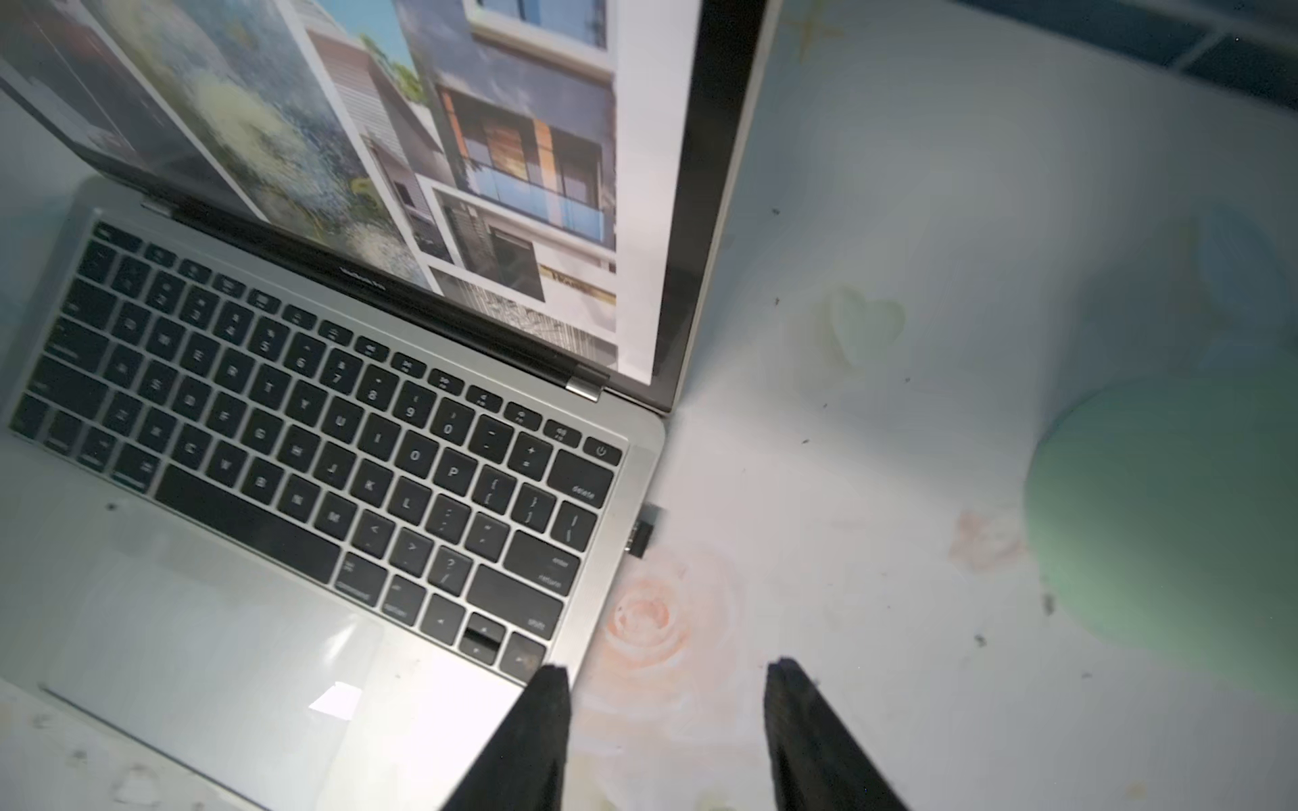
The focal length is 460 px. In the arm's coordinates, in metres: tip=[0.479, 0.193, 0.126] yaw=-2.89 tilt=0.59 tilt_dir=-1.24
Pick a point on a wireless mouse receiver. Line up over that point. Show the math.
Wireless mouse receiver: at (647, 530)
Spot straight below the gripper: (670, 574)
Offset right in the picture ≈ -0.011 m
Offset up in the picture ≈ 0.018 m
Picture right, in the arm's axes = (cos(yaw), sin(yaw)) = (cos(-2.89), sin(-2.89)) = (-0.969, -0.249)
Picture up, in the arm's axes = (-sin(yaw), cos(yaw)) = (0.249, -0.969)
Move = offset right × picture right + offset up × picture up = -0.011 × (-0.969, -0.249) + 0.018 × (0.249, -0.969) = (0.015, -0.015) m
Goal = tip + move = (0.479, 0.193) + (0.015, -0.015) = (0.494, 0.178) m
Length of the move = √(0.015² + (-0.015)²) = 0.021 m
Lined up before moving (within 0.02 m)? 0.021 ≥ 0.02, so no
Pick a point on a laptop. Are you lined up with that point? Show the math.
Laptop: at (211, 617)
Spot straight below the gripper: (670, 574)
Offset right in the picture ≈ -0.208 m
Offset up in the picture ≈ -0.020 m
Picture right, in the arm's axes = (cos(yaw), sin(yaw)) = (cos(-2.89), sin(-2.89)) = (-0.969, -0.249)
Picture up, in the arm's axes = (-sin(yaw), cos(yaw)) = (0.249, -0.969)
Move = offset right × picture right + offset up × picture up = -0.208 × (-0.969, -0.249) + (-0.020) × (0.249, -0.969) = (0.197, 0.071) m
Goal = tip + move = (0.479, 0.193) + (0.197, 0.071) = (0.676, 0.264) m
Length of the move = √(0.197² + 0.071²) = 0.209 m
Lined up (within 0.02 m)? 0.209 ≥ 0.02, so no
